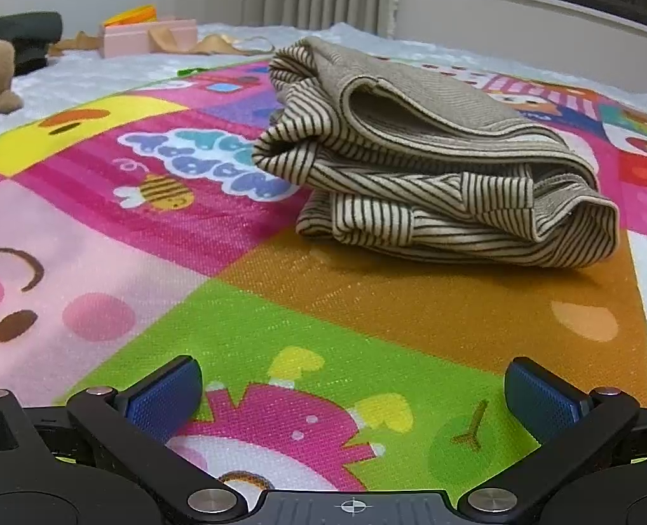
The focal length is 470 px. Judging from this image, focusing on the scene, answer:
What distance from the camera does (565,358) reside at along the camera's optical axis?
165mm

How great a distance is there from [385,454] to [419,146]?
129 mm

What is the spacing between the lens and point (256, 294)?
19.4 centimetres

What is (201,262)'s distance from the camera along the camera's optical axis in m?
0.21

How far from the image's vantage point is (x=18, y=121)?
0.41 meters

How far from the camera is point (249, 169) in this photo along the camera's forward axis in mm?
312

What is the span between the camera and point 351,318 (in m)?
0.18

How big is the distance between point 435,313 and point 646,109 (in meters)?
0.92

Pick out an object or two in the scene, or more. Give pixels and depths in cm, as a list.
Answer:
- colourful cartoon play mat [109, 185]: 27.5 cm
- pink box [142, 38]: 80.9 cm

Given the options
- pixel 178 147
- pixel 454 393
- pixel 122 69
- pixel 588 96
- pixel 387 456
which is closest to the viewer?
pixel 387 456

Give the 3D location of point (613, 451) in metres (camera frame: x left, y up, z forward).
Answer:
(-0.057, -0.038, 0.076)

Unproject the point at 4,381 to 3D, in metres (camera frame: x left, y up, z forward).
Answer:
(0.114, -0.043, 0.138)

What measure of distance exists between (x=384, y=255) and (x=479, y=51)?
2.03 meters

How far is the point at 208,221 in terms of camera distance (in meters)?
0.25

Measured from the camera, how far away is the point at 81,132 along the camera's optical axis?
34.0cm

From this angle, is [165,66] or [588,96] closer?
[165,66]

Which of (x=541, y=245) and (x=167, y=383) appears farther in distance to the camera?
(x=541, y=245)

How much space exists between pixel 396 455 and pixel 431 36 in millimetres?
2156
